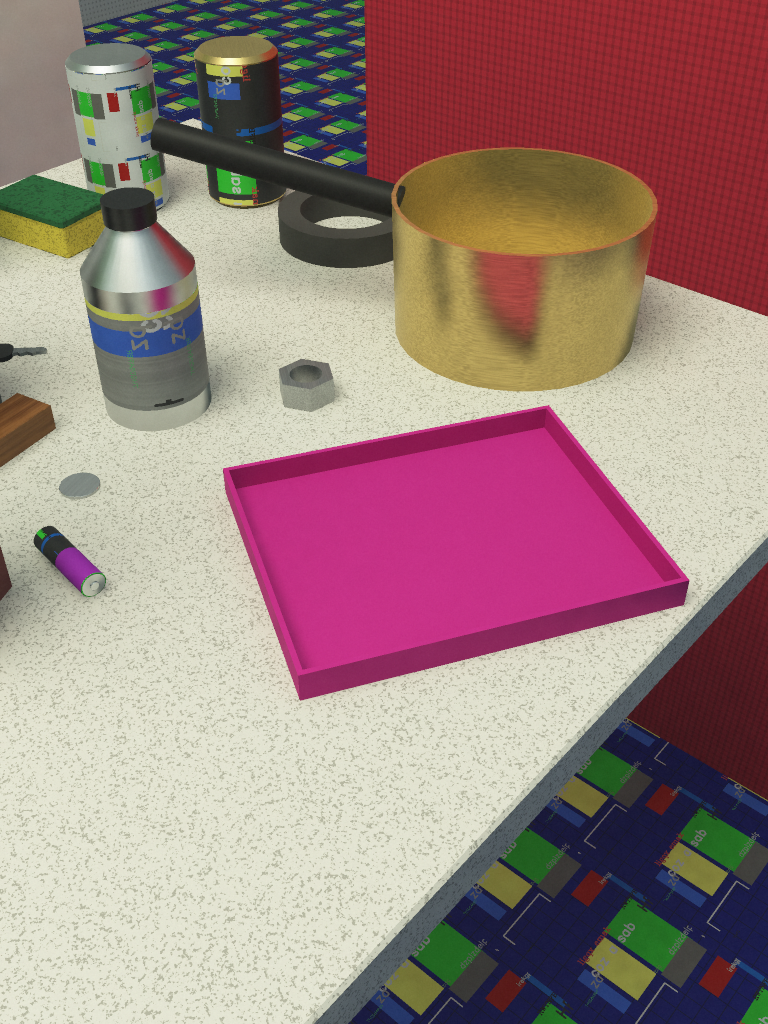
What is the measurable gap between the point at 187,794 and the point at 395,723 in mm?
96

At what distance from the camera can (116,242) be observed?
621 millimetres

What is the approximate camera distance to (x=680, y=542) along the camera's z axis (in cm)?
59.7

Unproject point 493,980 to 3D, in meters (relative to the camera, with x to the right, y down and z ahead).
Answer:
(0.121, 0.517, 1.230)

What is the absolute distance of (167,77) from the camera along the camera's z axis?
3618 millimetres

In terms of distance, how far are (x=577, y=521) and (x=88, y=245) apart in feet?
1.574

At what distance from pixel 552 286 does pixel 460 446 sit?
11.0cm

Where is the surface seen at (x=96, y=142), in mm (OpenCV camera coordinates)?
(-226, -291, 877)

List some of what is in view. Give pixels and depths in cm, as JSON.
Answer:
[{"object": "can", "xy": [116, 118], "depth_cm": 86.4}, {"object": "nut", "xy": [306, 385], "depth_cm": 68.8}]

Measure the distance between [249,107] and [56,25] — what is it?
394 mm

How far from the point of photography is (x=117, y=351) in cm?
64.7

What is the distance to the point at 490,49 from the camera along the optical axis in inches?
45.28

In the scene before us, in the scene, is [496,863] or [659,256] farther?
[496,863]

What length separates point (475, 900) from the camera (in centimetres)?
130.6

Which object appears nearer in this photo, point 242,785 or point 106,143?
point 242,785

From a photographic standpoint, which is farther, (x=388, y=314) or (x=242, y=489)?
(x=388, y=314)

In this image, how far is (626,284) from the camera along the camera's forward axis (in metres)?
0.692

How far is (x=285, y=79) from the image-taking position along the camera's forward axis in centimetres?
359.7
